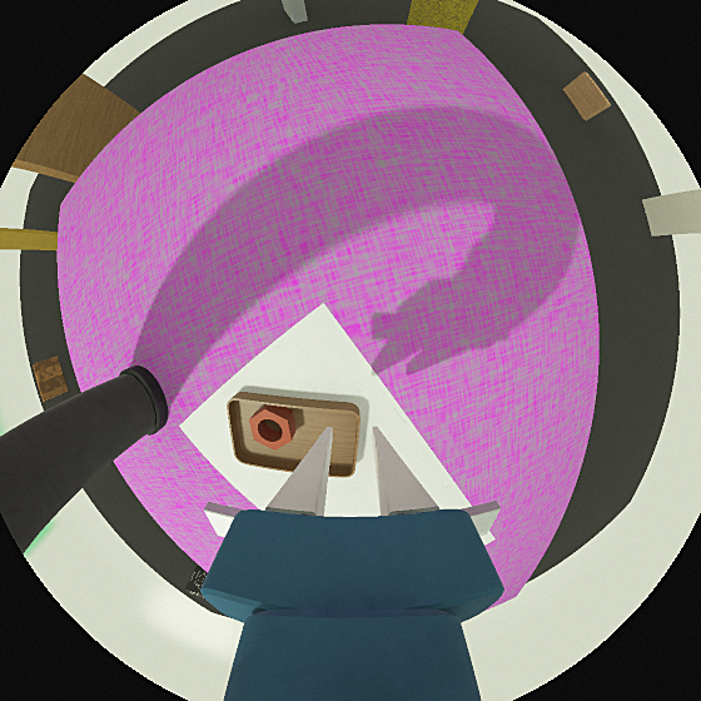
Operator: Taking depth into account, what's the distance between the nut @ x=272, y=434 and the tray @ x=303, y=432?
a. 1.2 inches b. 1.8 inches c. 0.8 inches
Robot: a.
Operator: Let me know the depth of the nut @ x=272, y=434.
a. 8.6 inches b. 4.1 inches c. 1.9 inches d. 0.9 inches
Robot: a.
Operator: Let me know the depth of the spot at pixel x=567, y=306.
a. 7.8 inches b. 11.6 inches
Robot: a.
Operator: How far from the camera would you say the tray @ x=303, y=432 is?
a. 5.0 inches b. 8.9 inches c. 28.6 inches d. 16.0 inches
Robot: b.
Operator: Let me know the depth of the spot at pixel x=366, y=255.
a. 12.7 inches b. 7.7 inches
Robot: b.
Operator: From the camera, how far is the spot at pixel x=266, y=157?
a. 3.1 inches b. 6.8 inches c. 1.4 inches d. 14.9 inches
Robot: b.
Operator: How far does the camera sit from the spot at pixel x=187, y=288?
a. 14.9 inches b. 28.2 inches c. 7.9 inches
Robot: c.
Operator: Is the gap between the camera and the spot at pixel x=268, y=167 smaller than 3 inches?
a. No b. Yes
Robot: a.
